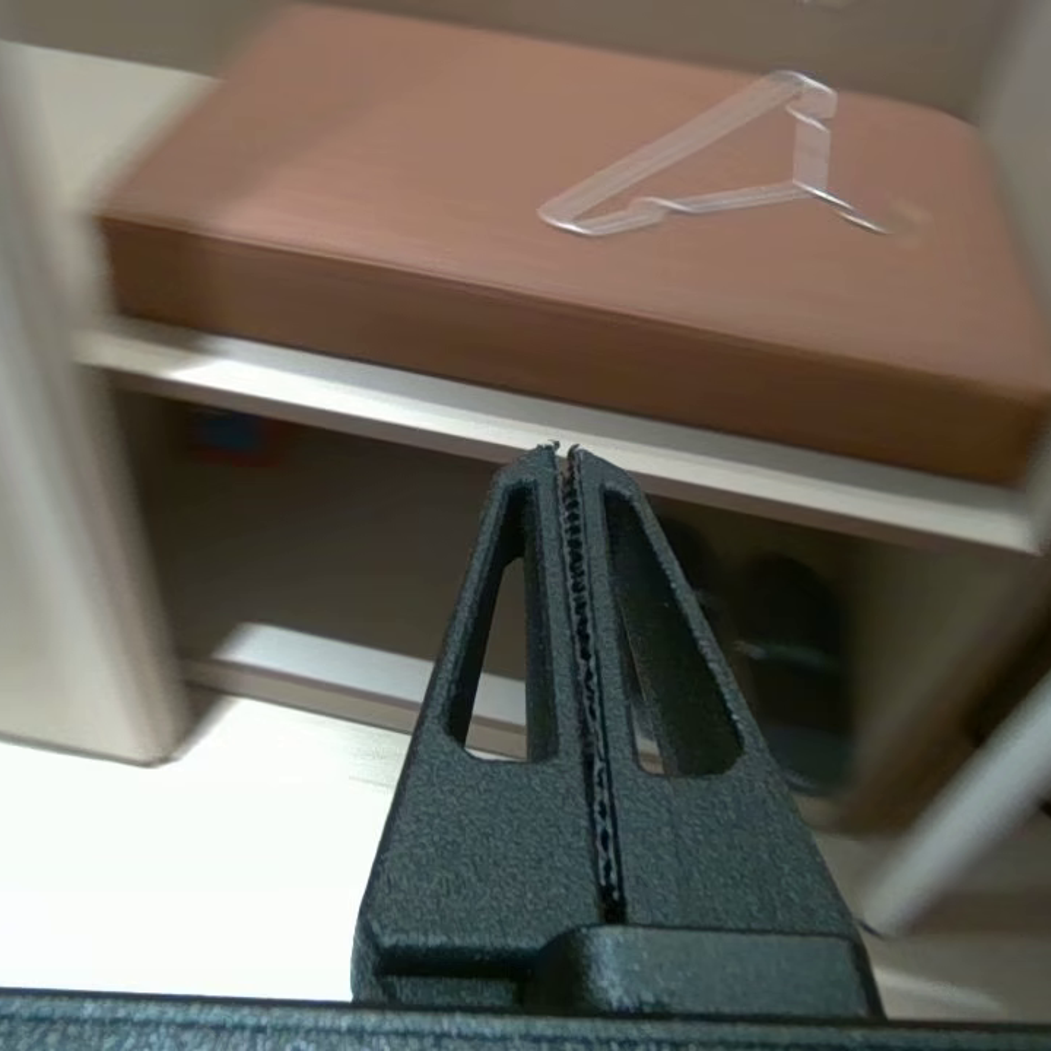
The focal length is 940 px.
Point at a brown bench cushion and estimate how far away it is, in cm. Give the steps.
Location: (320, 221)
Endpoints: (159, 140), (1040, 311)
Size in pixels = √((1040 − 159)² + (311 − 140)²) = 897 px
True size ≈ 68.2 cm
Distance from the camera = focal length × true size / size in pixels = 940 × 68.2 / 897 = 71.5 cm
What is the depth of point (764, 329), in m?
0.64
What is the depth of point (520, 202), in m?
0.72
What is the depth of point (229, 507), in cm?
110.6
